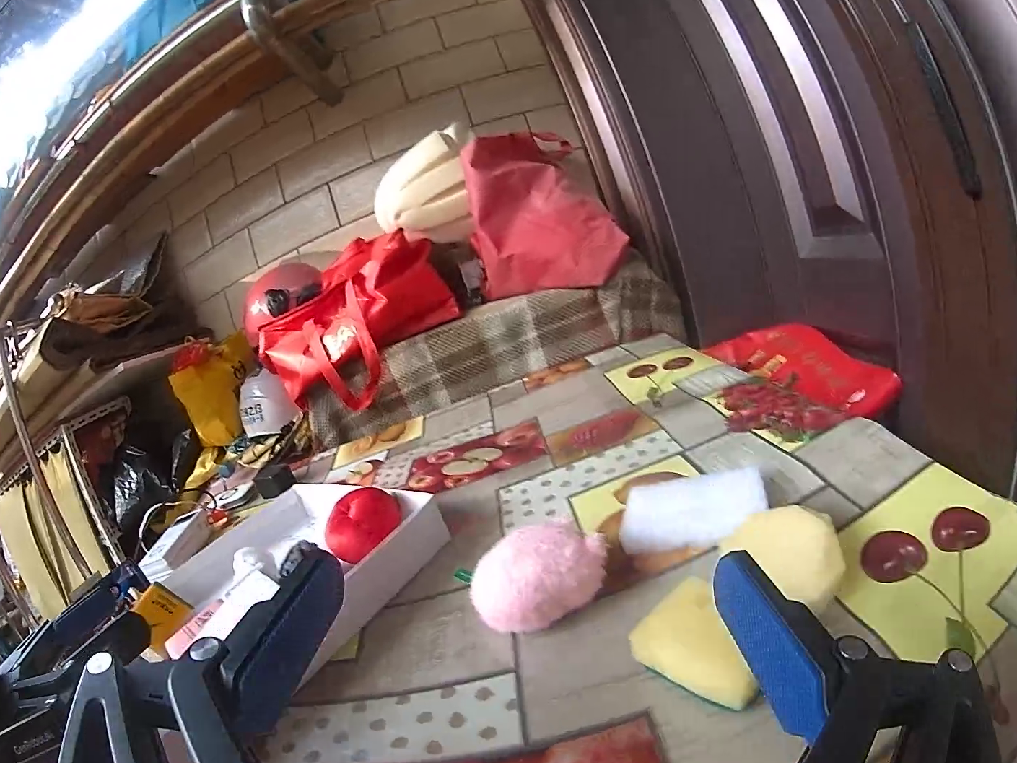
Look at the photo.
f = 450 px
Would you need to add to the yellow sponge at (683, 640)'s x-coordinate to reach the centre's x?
No.
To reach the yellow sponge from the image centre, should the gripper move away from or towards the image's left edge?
Away from.
